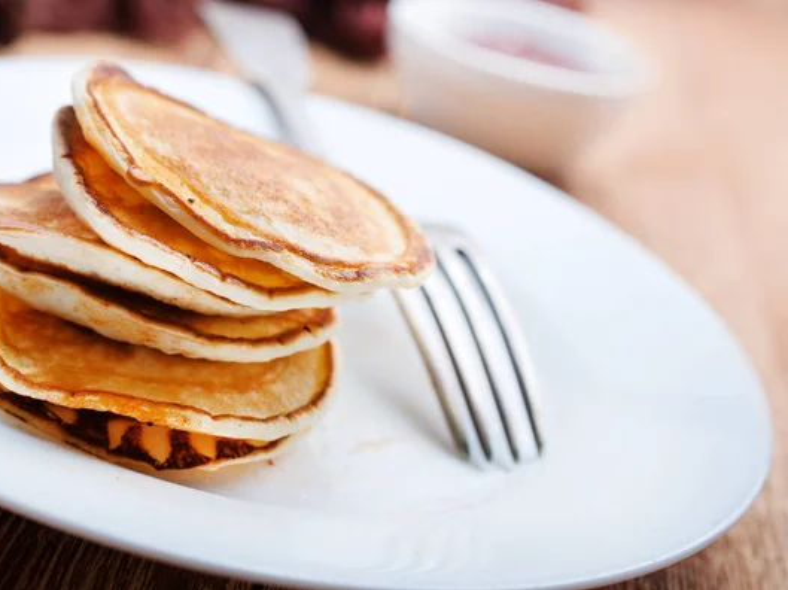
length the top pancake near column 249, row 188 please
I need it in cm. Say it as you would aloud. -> nine centimetres
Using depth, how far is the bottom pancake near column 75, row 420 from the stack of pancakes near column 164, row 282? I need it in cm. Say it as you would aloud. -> three centimetres
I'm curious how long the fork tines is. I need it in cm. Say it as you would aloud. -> seven centimetres
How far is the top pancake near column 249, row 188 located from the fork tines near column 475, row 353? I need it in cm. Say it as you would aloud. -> eight centimetres
